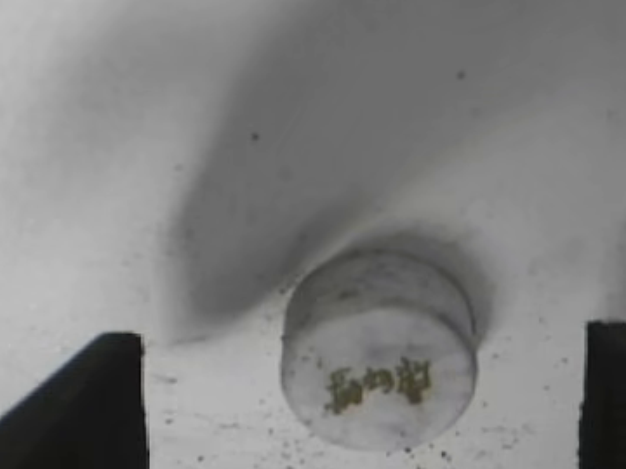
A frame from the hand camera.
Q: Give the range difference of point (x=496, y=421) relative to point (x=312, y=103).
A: 0.028 m
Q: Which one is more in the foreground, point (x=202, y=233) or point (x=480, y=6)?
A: Point (x=480, y=6)
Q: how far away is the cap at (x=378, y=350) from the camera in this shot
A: 0.118 m
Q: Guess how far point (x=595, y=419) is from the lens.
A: 0.111 m
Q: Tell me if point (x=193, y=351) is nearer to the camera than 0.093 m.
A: No
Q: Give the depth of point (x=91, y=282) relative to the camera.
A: 0.130 m
